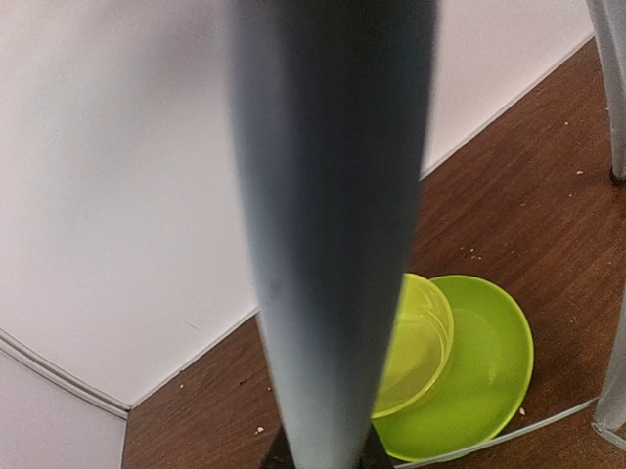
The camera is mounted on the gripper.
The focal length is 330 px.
**Question:** please estimate depth for point (207,167)
**Answer:** about 37.3 centimeters

**Question:** please estimate depth for point (170,65)
**Answer:** about 30.1 centimeters

**Question:** please estimate depth for point (107,134)
**Answer:** about 31.9 centimeters

**Question:** please estimate depth for point (549,313)
**Answer:** about 19.6 centimeters

**Question:** please estimate depth for point (501,163)
**Answer:** about 30.8 centimeters

**Question:** please estimate depth for point (228,256)
**Answer:** about 44.1 centimeters

